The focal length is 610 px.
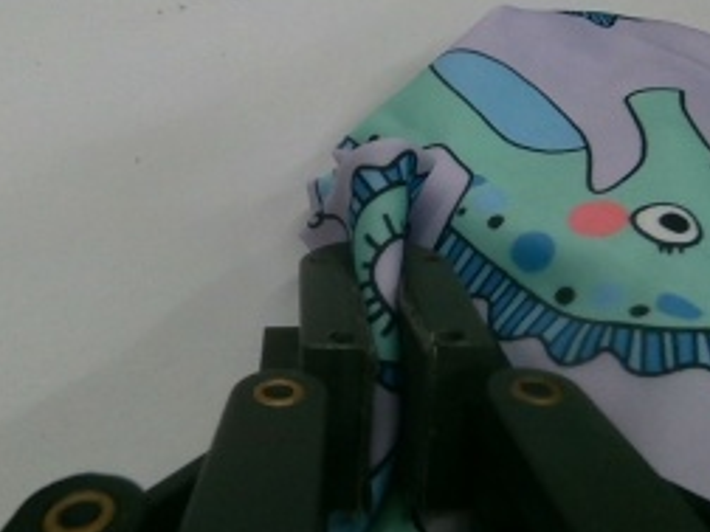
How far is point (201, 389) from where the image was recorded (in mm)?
106

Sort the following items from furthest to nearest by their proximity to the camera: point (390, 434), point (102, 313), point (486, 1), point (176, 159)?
1. point (486, 1)
2. point (176, 159)
3. point (102, 313)
4. point (390, 434)

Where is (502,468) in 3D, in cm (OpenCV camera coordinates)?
(1.6, 2.3, 7.0)

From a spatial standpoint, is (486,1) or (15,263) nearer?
(15,263)

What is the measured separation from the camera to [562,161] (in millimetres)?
126

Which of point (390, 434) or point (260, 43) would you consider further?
point (260, 43)

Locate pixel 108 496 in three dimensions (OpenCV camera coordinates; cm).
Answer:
(-2.4, 2.3, 5.8)

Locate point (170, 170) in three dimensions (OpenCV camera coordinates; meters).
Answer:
(-0.040, -0.021, 0.130)

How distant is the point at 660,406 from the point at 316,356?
2.07 inches

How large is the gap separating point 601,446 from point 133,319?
0.081m

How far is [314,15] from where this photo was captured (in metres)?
0.163

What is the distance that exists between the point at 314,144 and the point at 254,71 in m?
0.027

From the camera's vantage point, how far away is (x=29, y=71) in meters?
0.138

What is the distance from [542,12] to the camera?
6.61 inches

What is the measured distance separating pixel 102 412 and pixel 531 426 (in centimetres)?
7.1

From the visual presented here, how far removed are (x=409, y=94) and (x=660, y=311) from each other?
69mm

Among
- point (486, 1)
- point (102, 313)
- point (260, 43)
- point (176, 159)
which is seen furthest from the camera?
point (486, 1)

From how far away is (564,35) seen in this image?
0.164 metres

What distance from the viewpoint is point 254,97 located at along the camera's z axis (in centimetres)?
14.5

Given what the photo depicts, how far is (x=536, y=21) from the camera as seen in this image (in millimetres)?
166

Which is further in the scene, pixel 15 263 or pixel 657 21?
pixel 657 21

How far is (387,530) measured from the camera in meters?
0.085

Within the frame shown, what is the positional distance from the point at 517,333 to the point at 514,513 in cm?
3.5
